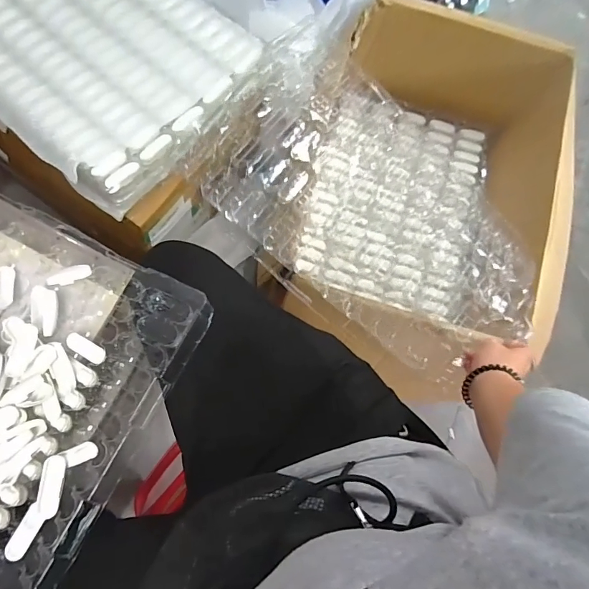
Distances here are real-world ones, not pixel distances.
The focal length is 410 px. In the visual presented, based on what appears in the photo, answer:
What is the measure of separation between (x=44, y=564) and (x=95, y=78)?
0.73m

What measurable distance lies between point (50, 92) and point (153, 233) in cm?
28.5

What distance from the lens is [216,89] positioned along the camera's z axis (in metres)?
0.70

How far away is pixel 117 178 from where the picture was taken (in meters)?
0.63

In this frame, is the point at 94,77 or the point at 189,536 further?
the point at 94,77

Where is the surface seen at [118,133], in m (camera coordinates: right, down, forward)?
(-0.295, -0.263, 0.648)

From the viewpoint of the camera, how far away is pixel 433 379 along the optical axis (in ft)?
2.16

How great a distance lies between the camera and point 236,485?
0.38 m

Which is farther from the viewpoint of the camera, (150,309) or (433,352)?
(433,352)

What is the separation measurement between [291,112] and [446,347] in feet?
1.52

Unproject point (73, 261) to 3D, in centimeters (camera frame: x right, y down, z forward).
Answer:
(-31.4, -4.6, 53.3)

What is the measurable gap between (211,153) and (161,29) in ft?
0.93

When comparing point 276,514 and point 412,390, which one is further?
point 412,390

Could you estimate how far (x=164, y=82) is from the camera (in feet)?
2.29

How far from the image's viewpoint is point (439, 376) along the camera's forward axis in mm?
672

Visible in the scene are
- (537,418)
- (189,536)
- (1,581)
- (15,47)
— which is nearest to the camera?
(537,418)

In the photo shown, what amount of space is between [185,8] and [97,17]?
15.7 cm

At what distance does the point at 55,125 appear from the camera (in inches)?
24.55

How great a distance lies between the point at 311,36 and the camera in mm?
774

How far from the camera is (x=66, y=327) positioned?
513mm

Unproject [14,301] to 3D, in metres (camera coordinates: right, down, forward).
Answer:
(-0.390, 0.010, 0.509)

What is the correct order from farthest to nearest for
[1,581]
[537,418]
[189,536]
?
1. [1,581]
2. [189,536]
3. [537,418]
